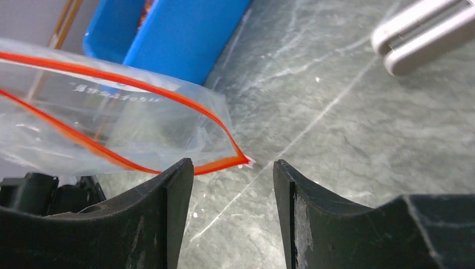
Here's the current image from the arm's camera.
Looking down from my wrist, is the blue bin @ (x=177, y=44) off to my left? (yes/no) -> Yes.
How far is the blue bin in front of your fingers, counting only the direction they point? Tell me briefly. -> 210mm from the fingertips.
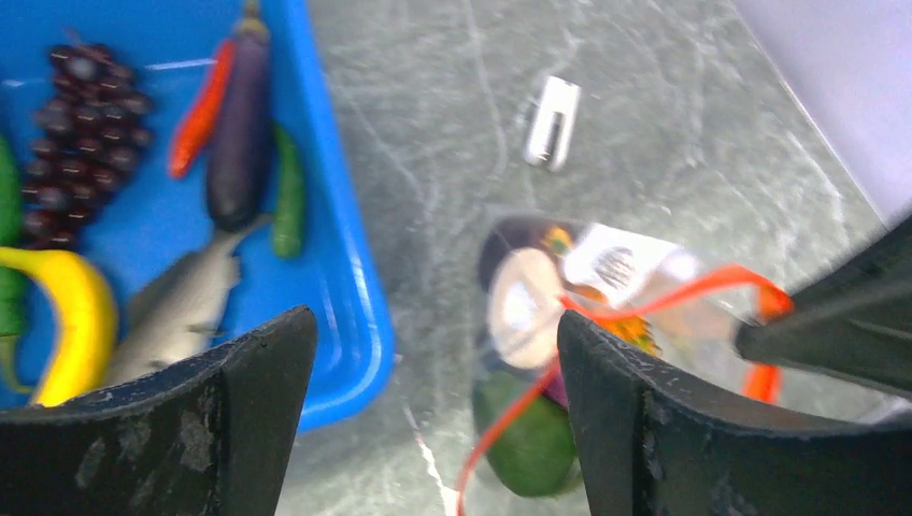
Looking down from my wrist, is the orange pepper @ (x=195, y=129) off to my left? (yes/no) -> Yes.
How far is the purple eggplant in front of your fingers, counting only the direction they point? Tell me briefly. -> 242mm from the fingertips.
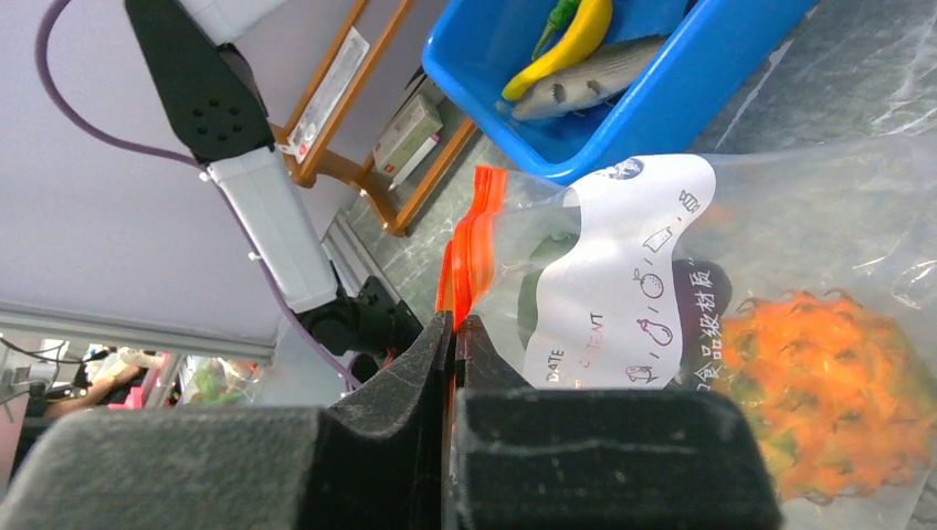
Looking down from my wrist, is the yellow banana off to my left? (yes/no) -> No.
How far is the grey fish in front of your fingers, counting only the direction they point? Tell me briefly. -> 349mm from the fingertips.
